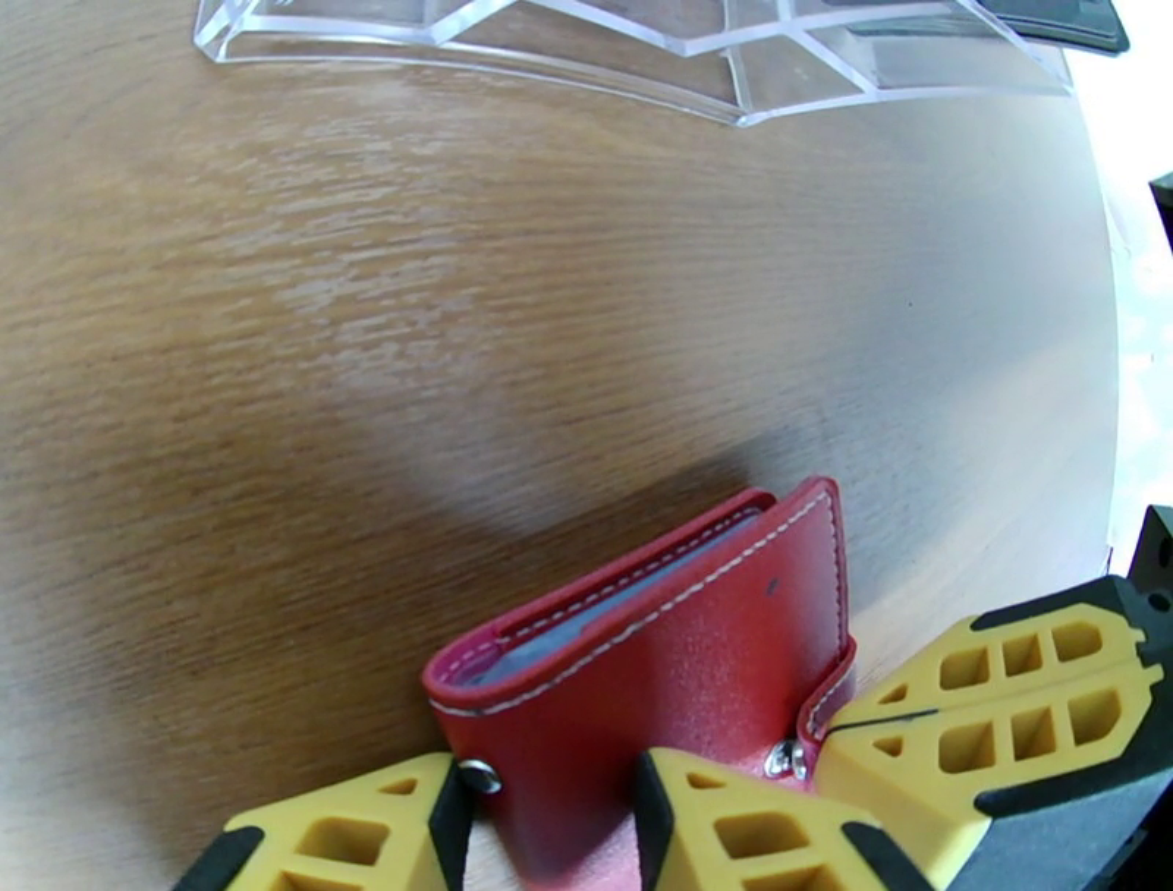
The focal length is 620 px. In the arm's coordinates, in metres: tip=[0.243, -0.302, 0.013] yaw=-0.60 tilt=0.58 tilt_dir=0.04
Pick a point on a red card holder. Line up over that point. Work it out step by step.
Red card holder: at (705, 645)
Where the gripper would land: (577, 763)
Error right in the picture ~ 0.018 m
Error up in the picture ~ 0.021 m
Picture right, in the arm's axes = (cos(yaw), sin(yaw)) = (cos(-0.60), sin(-0.60)) = (0.825, -0.565)
Picture up, in the arm's axes = (-sin(yaw), cos(yaw)) = (0.565, 0.825)
Move = error right * picture right + error up * picture up = 0.018 * (0.825, -0.565) + 0.021 * (0.565, 0.825) = (0.027, 0.007) m
Target = tip + move = (0.243, -0.302) + (0.027, 0.007) = (0.270, -0.295) m
Length of the move = sqrt(0.027**2 + 0.007**2) = 0.028 m
Already lined up (within 0.02 m)? 0.028 >= 0.02, so no
